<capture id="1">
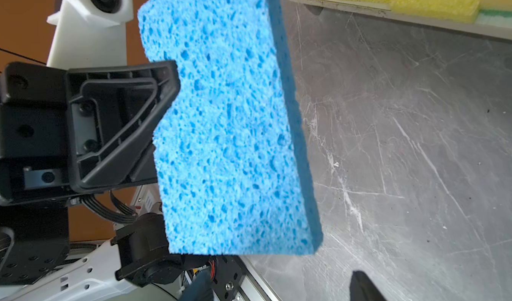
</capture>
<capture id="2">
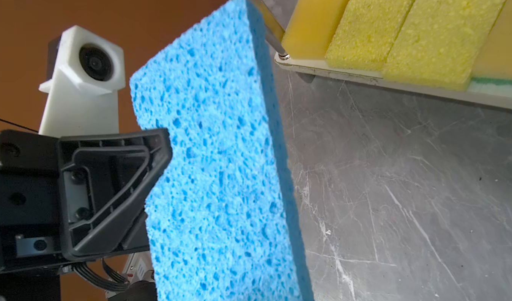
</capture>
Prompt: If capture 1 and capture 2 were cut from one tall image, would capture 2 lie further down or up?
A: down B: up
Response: B

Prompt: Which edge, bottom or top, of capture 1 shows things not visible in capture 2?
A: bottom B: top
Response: A

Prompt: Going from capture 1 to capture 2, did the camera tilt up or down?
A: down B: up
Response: B

